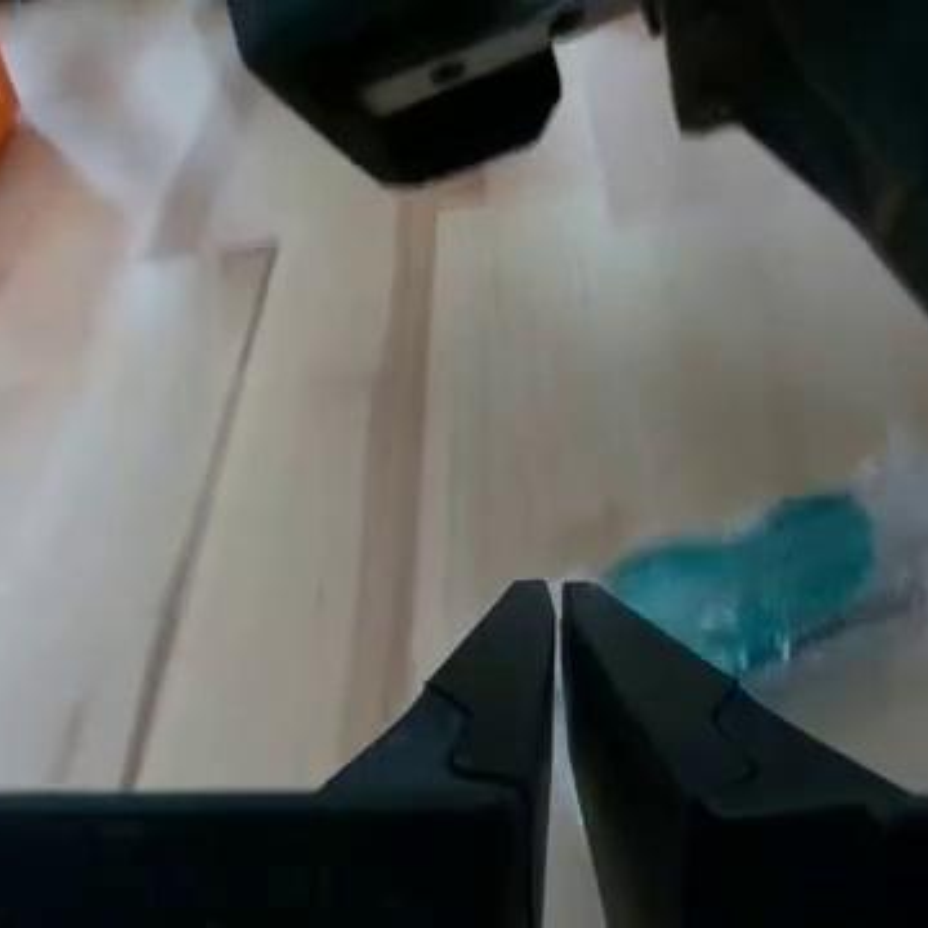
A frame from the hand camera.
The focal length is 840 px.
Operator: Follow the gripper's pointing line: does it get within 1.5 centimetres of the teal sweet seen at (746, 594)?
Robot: no
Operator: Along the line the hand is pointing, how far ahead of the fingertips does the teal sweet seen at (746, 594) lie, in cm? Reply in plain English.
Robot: Along where the gripper points, the separation between its tips and the teal sweet seen at (746, 594) is 1.3 centimetres.
